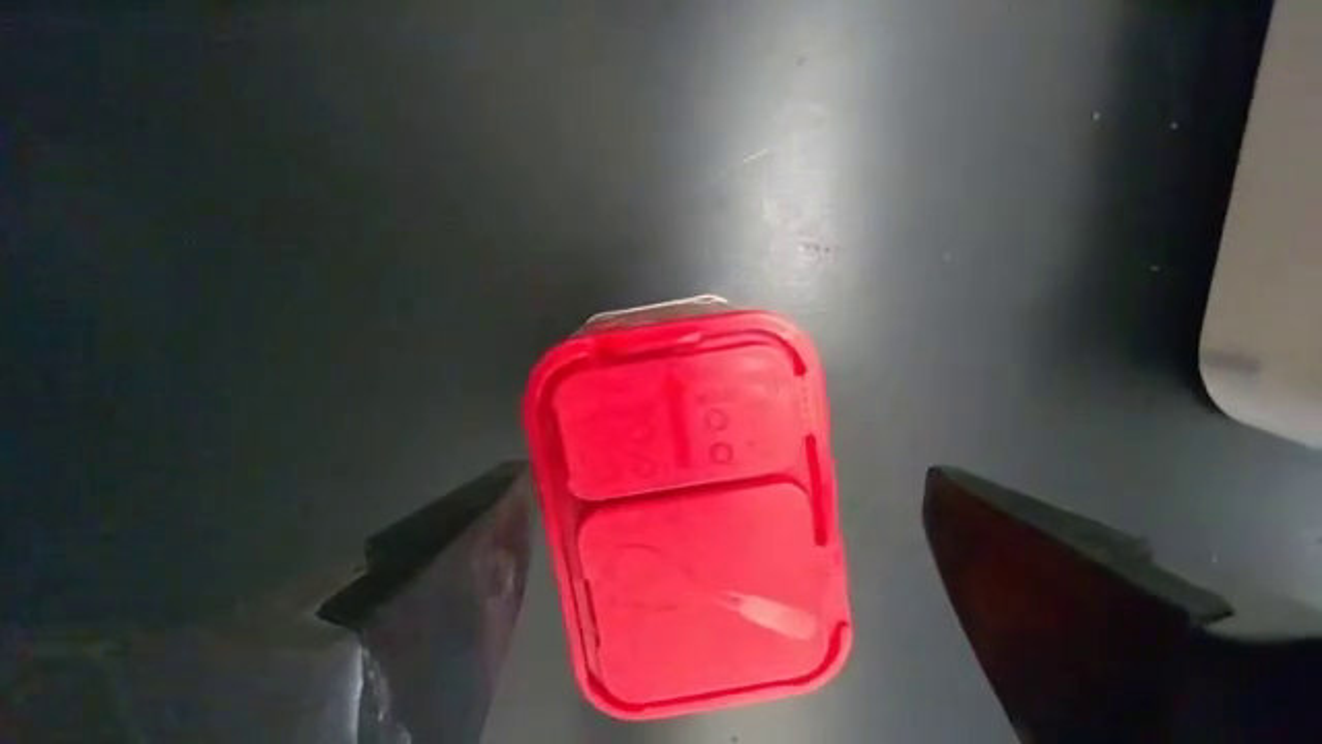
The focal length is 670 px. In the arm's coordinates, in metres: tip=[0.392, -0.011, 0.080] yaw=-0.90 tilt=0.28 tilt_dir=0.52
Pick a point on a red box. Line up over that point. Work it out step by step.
Red box: pixel (686, 536)
Going straight down, the gripper lands at: (737, 492)
Gap right in the image: about -0.009 m
Gap up in the image: about -0.006 m
Image right, in the arm's axes = (cos(yaw), sin(yaw)) = (cos(-0.90), sin(-0.90)) = (0.622, -0.783)
Image up, in the arm's axes = (-sin(yaw), cos(yaw)) = (0.783, 0.622)
Move = gap right * image right + gap up * image up = -0.009 * (0.622, -0.783) + (-0.006) * (0.783, 0.622) = (-0.010, 0.003) m
New position = tip + move = (0.392, -0.011) + (-0.010, 0.003) = (0.382, -0.008) m
Distance to move = sqrt((-0.010)^2 + 0.003^2) = 0.010 m
Already lined up (within 0.02 m)? 0.010 < 0.02, so yes
